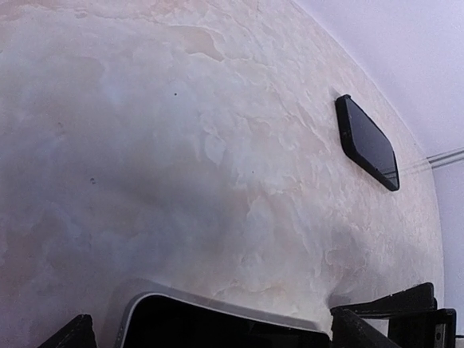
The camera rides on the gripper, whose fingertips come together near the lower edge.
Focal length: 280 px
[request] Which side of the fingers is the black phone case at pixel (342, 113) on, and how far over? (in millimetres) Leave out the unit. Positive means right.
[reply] 138
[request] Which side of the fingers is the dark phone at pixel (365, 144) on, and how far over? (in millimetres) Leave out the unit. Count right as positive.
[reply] 168
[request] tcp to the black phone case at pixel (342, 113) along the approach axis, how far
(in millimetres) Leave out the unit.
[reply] 210
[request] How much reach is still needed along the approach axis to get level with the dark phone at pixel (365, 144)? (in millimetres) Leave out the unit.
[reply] 202
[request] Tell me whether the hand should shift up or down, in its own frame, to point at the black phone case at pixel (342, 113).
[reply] up
